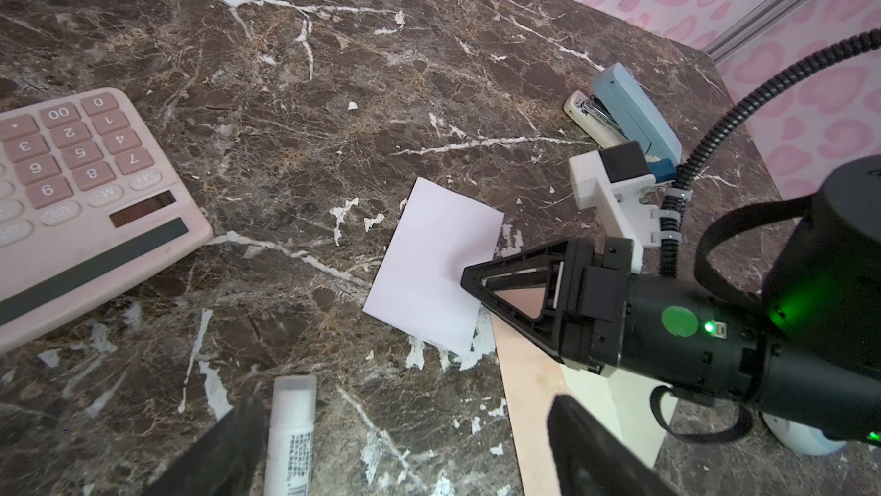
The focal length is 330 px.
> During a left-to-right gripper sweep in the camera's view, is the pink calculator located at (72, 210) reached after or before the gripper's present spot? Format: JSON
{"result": "before"}
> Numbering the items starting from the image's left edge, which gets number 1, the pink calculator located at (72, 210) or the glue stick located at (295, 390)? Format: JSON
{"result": "the pink calculator"}
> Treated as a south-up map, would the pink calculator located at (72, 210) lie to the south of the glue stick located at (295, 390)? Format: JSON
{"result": "yes"}
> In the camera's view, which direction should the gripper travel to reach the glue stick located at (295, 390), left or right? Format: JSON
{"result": "left"}
